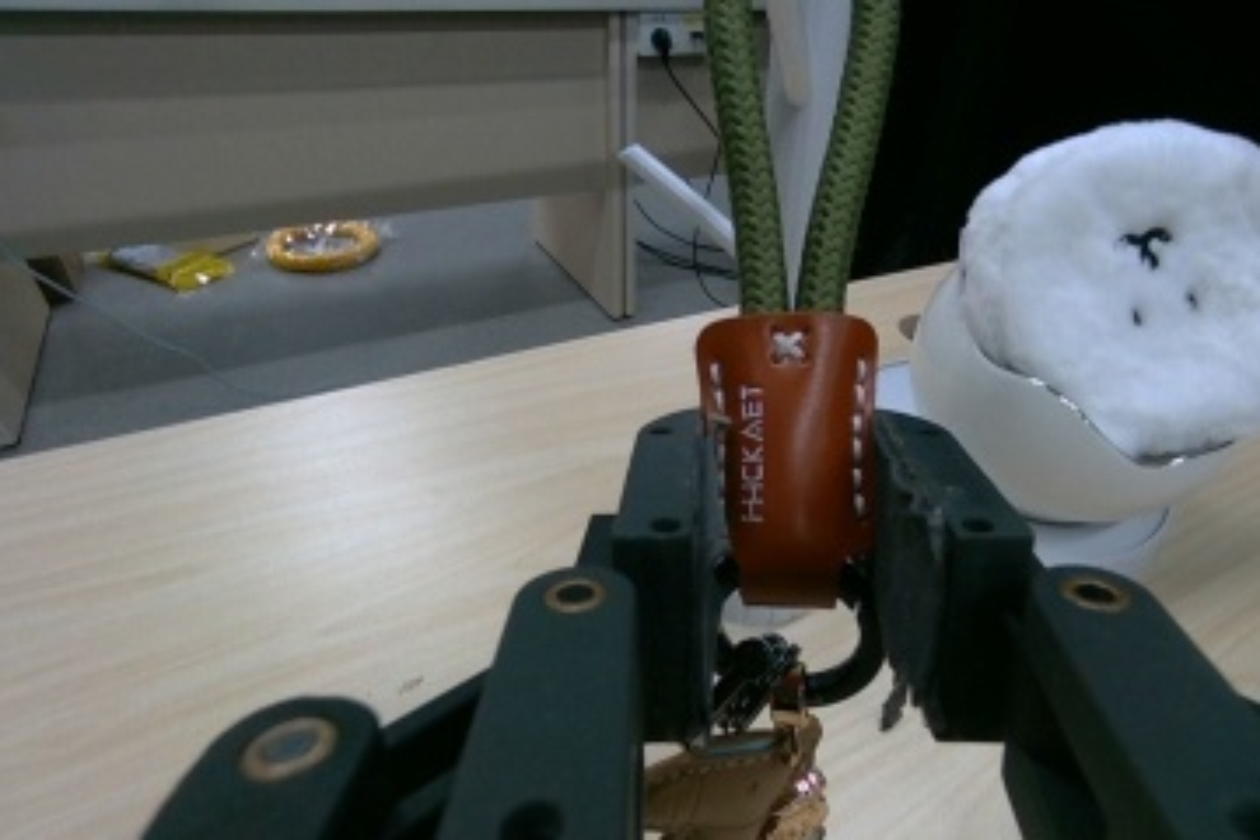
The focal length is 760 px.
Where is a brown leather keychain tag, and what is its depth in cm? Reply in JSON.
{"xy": [785, 362], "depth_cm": 9.9}
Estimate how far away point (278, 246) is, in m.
1.796
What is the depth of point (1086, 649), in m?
0.062
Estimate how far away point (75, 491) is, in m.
0.319
